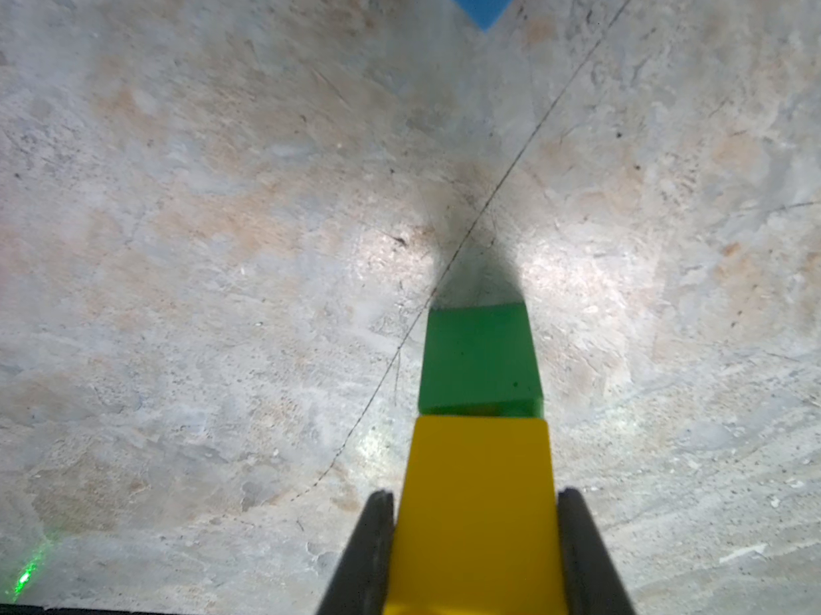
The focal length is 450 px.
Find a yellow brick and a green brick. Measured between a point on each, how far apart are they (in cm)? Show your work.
Yellow brick: pixel (477, 575), depth ≈ 7.8 cm
Green brick: pixel (481, 379), depth ≈ 11.9 cm
Gap in the image plane ≈ 2.1 cm
Depth gap = 11.9 - 7.8 = 4.1 cm
Total distance = √(gap in the image plane² + depth gap²) = √(2.1² + 4.1²) = 4.6 cm
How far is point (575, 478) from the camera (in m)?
0.183
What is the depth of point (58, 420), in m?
0.163
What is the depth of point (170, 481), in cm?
17.9
